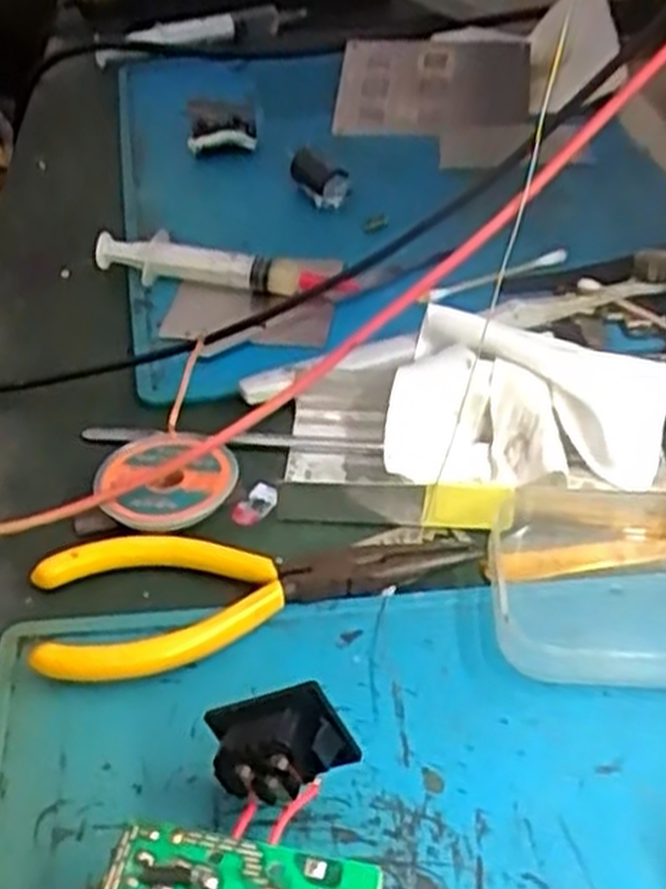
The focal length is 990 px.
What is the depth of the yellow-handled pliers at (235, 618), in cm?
29.3
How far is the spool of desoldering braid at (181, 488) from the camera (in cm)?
32.4
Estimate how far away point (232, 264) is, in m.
0.411
